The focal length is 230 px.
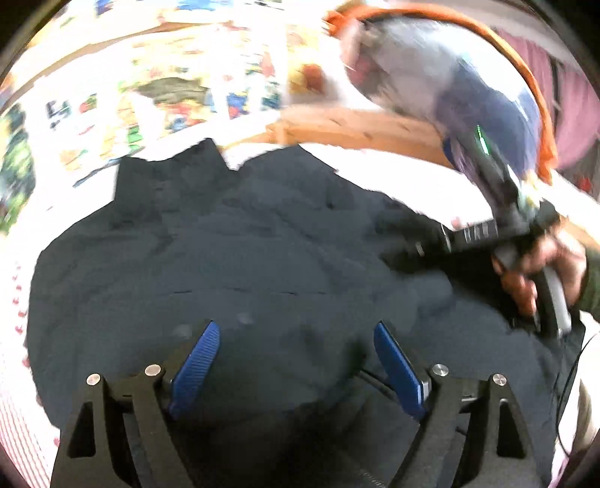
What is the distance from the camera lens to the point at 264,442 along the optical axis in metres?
0.108

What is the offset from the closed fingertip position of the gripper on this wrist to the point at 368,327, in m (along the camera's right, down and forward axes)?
(0.056, 0.016, 0.038)

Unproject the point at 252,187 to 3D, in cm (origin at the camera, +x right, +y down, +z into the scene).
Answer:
(-7.0, -11.7, 35.1)

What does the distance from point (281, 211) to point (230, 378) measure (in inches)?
8.51

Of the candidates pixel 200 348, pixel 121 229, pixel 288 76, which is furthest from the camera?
pixel 288 76

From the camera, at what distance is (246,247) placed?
243mm

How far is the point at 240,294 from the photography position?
7.87 inches

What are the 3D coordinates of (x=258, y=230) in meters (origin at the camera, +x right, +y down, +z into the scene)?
(-0.044, -0.036, 0.267)

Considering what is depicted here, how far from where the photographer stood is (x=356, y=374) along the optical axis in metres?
0.142

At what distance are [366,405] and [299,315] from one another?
89mm

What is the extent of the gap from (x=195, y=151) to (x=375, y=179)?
33.4 cm

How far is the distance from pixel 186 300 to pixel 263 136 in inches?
27.08

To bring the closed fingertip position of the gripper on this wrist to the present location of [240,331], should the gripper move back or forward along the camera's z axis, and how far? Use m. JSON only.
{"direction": "forward", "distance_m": 0.043}

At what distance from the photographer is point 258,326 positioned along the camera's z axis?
0.582 feet

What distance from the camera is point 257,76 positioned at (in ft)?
2.032

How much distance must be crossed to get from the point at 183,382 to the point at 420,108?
59.1 centimetres

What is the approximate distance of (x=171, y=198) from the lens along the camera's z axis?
33.6cm

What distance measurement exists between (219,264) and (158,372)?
0.168 meters

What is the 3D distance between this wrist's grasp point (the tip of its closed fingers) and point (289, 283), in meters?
0.077

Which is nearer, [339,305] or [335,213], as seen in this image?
[339,305]

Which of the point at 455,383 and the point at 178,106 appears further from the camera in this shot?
the point at 178,106

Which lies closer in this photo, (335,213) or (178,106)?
(335,213)

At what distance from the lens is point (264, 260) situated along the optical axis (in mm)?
226

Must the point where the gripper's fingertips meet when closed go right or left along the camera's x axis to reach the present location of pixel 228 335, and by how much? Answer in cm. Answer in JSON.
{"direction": "left", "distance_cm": 5.4}

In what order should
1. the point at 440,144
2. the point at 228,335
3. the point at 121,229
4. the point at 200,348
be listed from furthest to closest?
the point at 440,144 → the point at 121,229 → the point at 228,335 → the point at 200,348

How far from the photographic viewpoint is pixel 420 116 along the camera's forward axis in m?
0.405

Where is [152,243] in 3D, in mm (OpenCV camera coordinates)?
(-200, -25, 277)
